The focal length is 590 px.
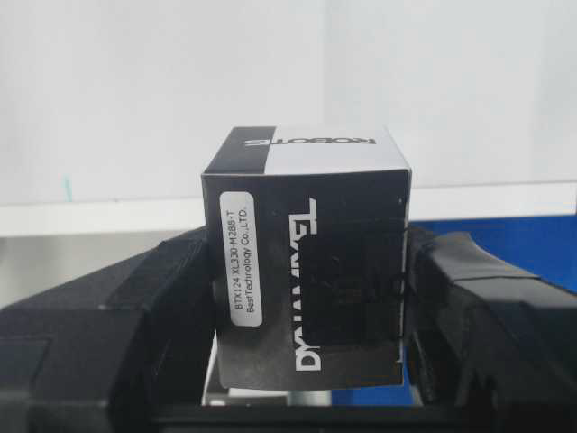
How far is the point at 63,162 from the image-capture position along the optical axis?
26.9 centimetres

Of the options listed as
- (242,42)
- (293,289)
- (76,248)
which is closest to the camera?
(293,289)

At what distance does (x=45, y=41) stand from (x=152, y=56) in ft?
0.154

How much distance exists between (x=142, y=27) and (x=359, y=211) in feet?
0.534

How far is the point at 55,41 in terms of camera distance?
0.253 metres

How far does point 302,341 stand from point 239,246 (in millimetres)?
30

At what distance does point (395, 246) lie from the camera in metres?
0.134

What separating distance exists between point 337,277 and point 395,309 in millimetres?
16

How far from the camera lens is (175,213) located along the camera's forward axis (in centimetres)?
27.4

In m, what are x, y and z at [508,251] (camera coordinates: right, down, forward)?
(0.137, 0.016, 0.360)

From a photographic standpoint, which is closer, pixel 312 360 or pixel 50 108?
pixel 312 360

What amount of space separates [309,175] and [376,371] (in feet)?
0.179

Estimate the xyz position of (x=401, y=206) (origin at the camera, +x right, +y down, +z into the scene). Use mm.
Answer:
(26, -4, 130)

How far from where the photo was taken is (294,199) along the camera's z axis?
130 millimetres

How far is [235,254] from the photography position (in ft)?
0.448

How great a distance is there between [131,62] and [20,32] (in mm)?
49

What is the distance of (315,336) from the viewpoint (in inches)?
5.68

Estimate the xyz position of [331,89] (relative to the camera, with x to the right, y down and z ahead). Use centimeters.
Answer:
(2.0, -5.8, 25.4)

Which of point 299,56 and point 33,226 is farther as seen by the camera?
point 33,226

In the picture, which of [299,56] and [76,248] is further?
[76,248]

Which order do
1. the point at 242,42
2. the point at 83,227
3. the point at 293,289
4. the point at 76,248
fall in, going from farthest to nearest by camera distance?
the point at 76,248, the point at 83,227, the point at 242,42, the point at 293,289

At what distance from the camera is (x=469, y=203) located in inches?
10.52

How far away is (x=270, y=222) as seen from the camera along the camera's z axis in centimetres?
13.2
